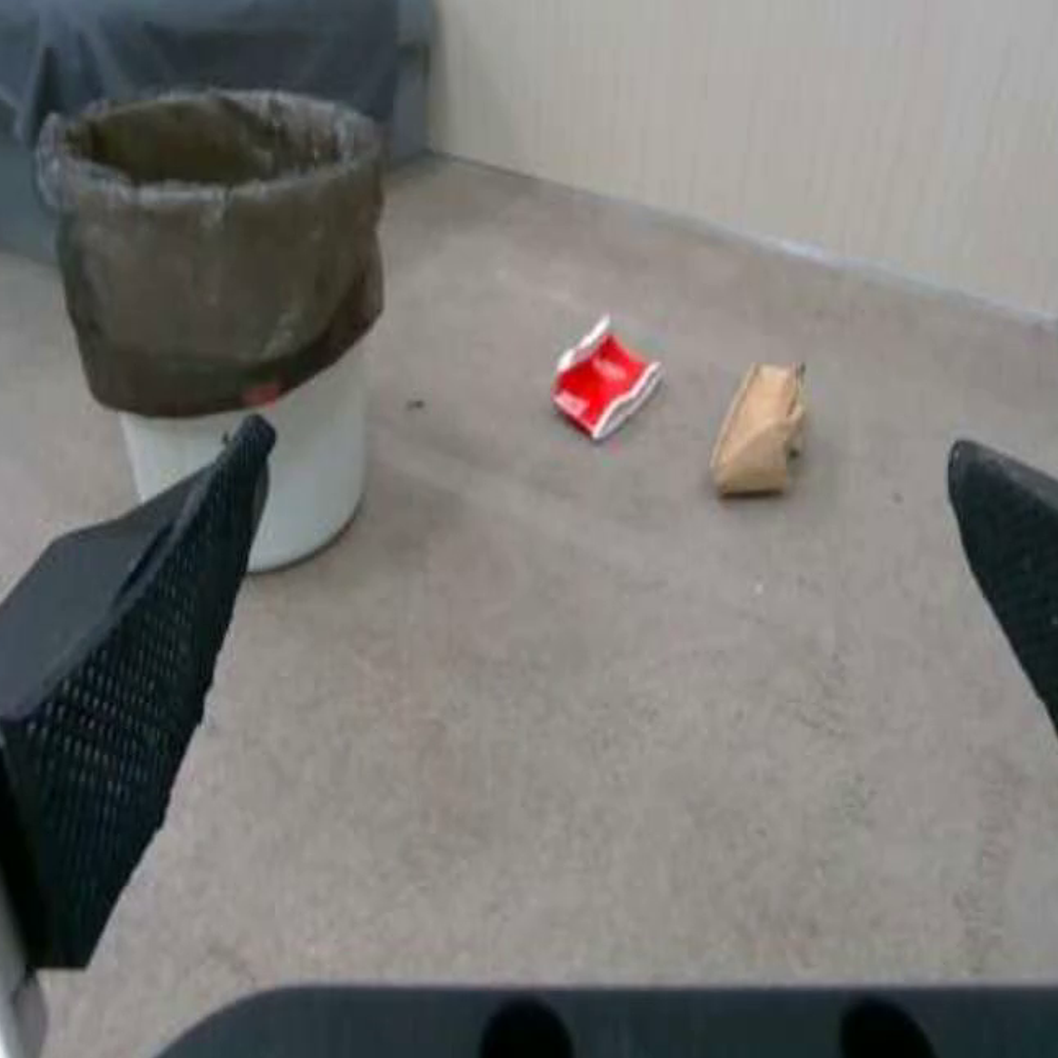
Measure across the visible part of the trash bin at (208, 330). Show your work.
Physical size: about 21.5 cm
Edge pixels: (76, 332), (369, 329)
Size in pixels = sqrt((369 - 76)^2 + (332 - 329)^2) = 293 px
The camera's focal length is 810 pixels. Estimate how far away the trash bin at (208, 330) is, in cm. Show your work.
Depth = focal length * physical size / size in pixels = 810 * 21.5 / 293 = 59.4 cm
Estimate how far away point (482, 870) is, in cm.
51.2
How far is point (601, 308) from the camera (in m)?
1.187
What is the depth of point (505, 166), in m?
1.633
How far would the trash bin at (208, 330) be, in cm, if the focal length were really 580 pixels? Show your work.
Depth = focal length * physical size / size in pixels = 580 * 21.5 / 293 = 42.6 cm
